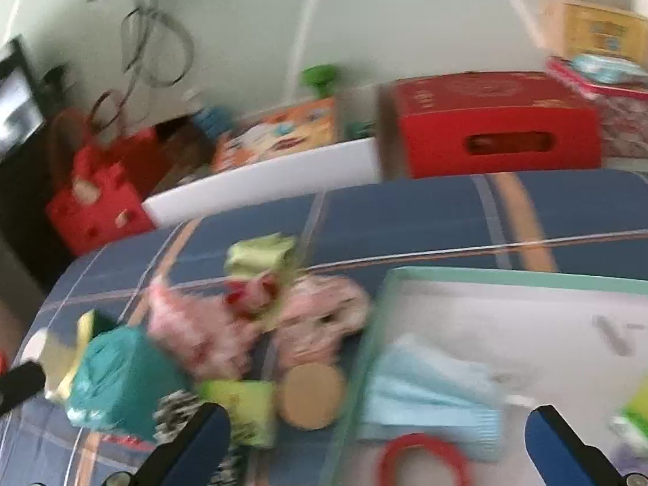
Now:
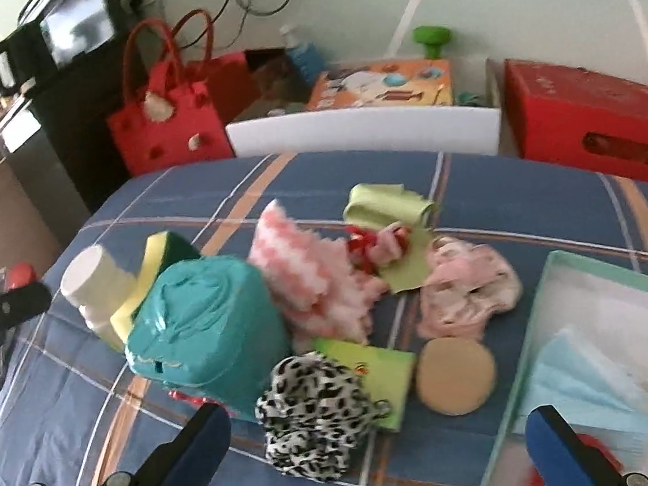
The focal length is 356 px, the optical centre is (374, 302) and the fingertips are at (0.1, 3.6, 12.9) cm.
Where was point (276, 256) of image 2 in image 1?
[164, 319]
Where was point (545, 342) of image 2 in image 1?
[382, 355]
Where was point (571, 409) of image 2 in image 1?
[411, 412]
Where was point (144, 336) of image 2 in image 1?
[78, 395]
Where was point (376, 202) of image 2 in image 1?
[247, 257]
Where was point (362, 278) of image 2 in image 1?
[240, 324]
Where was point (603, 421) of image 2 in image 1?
[444, 419]
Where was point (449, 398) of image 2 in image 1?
[305, 415]
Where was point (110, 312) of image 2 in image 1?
[59, 381]
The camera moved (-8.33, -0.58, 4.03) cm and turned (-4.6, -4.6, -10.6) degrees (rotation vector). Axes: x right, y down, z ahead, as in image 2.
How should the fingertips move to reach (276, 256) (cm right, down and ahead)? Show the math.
Same point in image 1: (164, 319)
Lens distortion: too large to triangulate
Depth ≈ 22.3 cm
Right of the camera ≈ -6.4 cm
Down from the camera ≈ -3.0 cm
From the fingertips = (right, down, depth) - fingertips = (-6.4, -3.0, 22.3) - (0.1, 3.6, 12.9) = (-6.5, -6.6, 9.4) cm
Would closing now pinch that exact spot? no
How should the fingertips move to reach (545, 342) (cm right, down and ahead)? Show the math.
Same point in image 1: (382, 355)
Lens distortion: too large to triangulate
Depth ≈ 21.7 cm
Right of the camera ≈ 11.4 cm
Down from the camera ≈ 2.7 cm
From the fingertips = (right, down, depth) - fingertips = (11.4, 2.7, 21.7) - (0.1, 3.6, 12.9) = (11.3, -0.9, 8.8) cm
Would closing now pinch that exact spot? no
